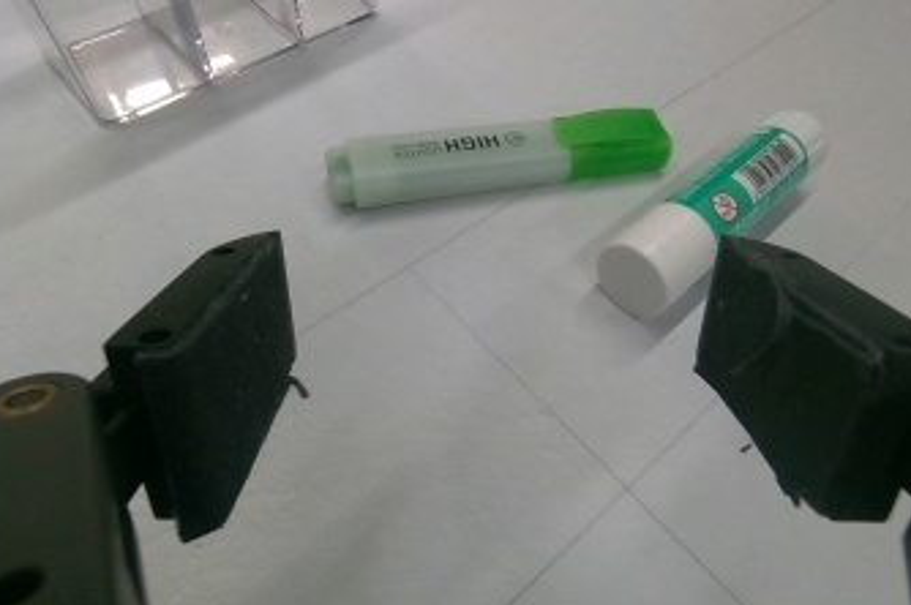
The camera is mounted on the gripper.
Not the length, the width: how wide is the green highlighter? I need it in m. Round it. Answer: To grasp the green highlighter, the gripper must open about 0.02 m.
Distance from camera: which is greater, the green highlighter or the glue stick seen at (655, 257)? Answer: Checking the green highlighter against the glue stick seen at (655, 257), the farther from the camera turns out to be the green highlighter.
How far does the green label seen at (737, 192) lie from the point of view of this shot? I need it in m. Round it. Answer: The green label seen at (737, 192) appears at a camera distance of 0.18 m.
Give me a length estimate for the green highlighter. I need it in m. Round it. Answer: The length of the green highlighter is about 0.12 m.
